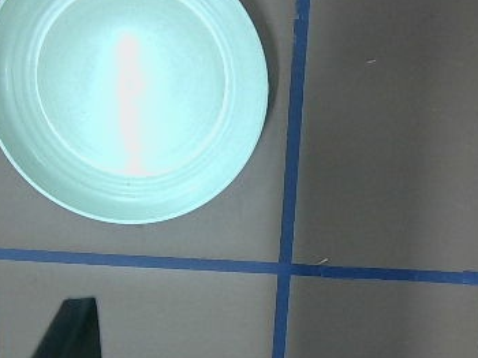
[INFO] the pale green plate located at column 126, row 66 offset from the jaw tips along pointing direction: 11.9 inches.
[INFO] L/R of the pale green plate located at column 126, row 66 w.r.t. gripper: Left.
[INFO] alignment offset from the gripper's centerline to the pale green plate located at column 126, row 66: Left 4.0 inches, up 1.5 inches.
